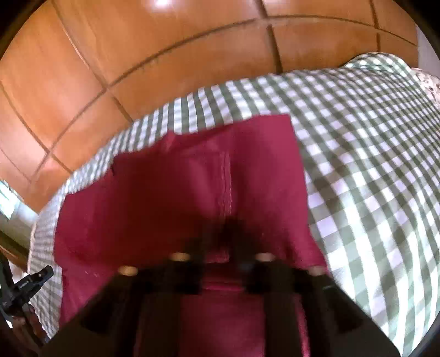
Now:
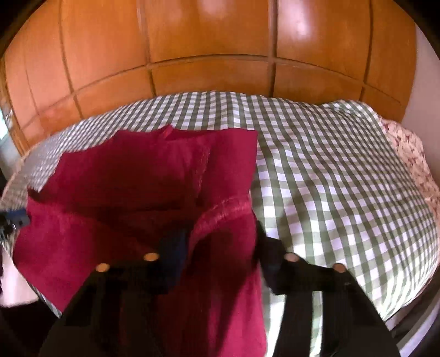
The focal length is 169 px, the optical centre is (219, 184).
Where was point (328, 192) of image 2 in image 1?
[418, 239]
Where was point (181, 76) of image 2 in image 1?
[153, 85]
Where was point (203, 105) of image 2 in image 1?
[194, 117]
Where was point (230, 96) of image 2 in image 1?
[227, 90]
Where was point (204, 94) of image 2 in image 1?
[190, 98]
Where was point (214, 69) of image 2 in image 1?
[191, 60]
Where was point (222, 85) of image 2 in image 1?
[211, 78]
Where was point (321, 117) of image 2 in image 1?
[360, 86]
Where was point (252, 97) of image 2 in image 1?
[260, 81]
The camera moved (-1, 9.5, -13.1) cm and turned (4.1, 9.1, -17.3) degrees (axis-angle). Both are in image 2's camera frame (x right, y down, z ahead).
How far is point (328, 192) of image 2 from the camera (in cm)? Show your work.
Same point in image 1: (418, 239)
Lens distortion: too large to triangulate
Depth by eye ≈ 21.2 cm
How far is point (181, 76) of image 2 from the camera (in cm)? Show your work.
Same point in image 1: (153, 85)
Lens distortion: too large to triangulate
Depth by eye ≈ 44.3 cm
